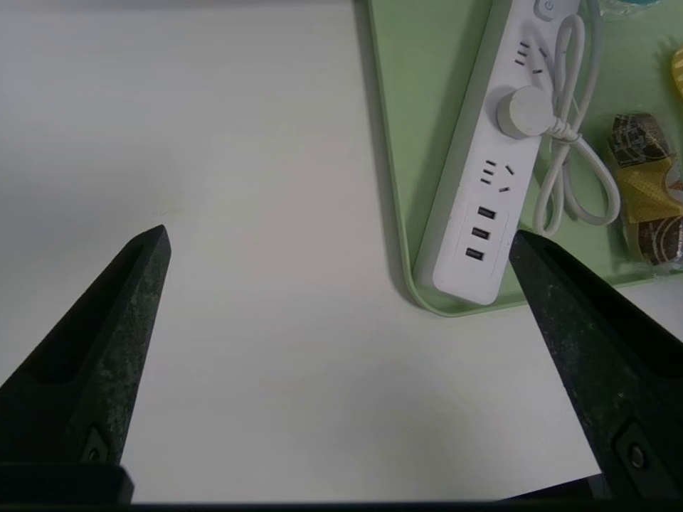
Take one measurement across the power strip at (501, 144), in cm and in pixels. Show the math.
Physical span ≈ 5.5 cm
Opposite edges: (454, 130), (536, 154)
Span in pixels = √((536 - 454)² + (154 - 130)²) = 85 px
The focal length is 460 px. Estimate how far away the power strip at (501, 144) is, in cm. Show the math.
Depth = focal length × physical span / span in pixels = 460 × 5.5 / 85 = 29.8 cm
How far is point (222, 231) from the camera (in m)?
0.296
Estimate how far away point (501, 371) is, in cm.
33.1
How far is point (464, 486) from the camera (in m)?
0.324
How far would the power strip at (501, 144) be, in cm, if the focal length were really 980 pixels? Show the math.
Depth = focal length × physical span / span in pixels = 980 × 5.5 / 85 = 63.4 cm
